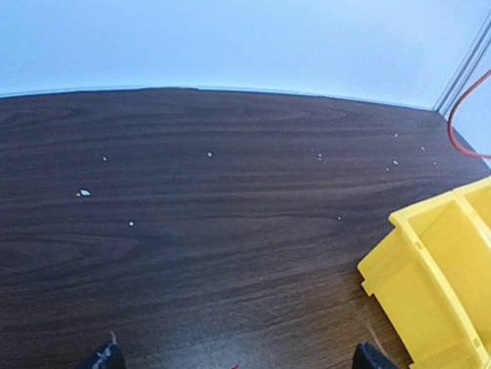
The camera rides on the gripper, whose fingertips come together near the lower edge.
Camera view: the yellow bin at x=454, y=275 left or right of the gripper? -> right
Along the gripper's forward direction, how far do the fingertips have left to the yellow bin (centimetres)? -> 16.7
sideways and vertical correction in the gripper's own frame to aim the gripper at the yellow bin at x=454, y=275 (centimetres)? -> 23.0 right and 11.3 down
